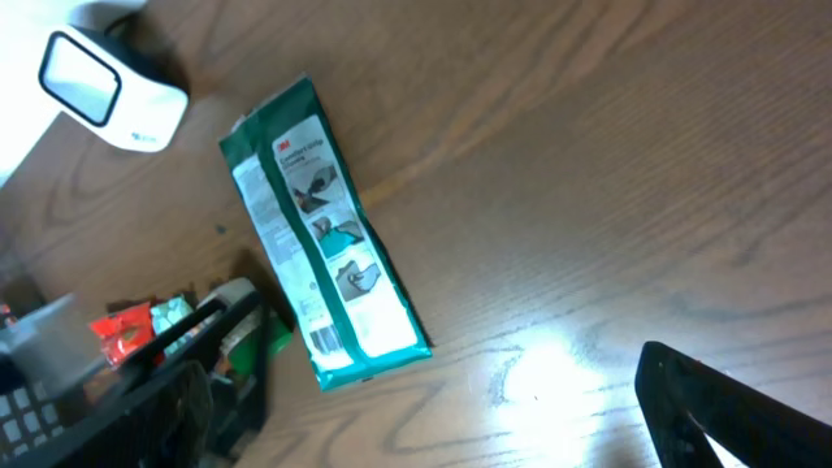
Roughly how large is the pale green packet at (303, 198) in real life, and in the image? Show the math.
Physical size ≈ 30.3 cm
Edge pixels: (264, 104), (377, 374)
Size in the image = sqrt((377 - 264)^2 + (374 - 104)^2) = 293 px
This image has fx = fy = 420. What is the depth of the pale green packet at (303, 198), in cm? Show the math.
Depth = focal length * physical size / size in the image = 420 * 30.3 / 293 = 43.4 cm
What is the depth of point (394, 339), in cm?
41.5
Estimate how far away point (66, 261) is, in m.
0.623
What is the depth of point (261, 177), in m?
0.448
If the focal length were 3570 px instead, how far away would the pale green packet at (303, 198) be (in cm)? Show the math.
Depth = focal length * physical size / size in the image = 3570 * 30.3 / 293 = 369.2 cm
